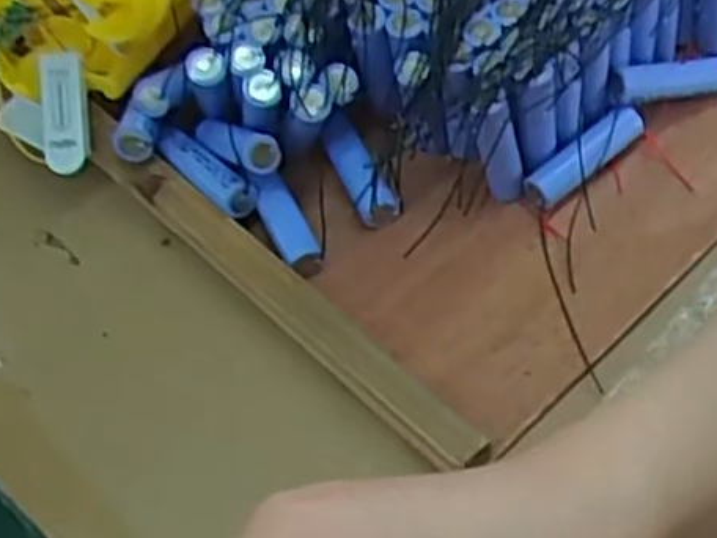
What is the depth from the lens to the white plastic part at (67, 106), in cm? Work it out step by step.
Opposite edges: (61, 51), (67, 176)
Actual size across the view ≈ 6.0 cm
Apparent size = √((67 − 61)² + (176 − 51)²) = 125 px
Focal length ≈ 1040 px
Depth = focal length × actual size / apparent size = 1040 × 6.0 / 125 = 49.9 cm
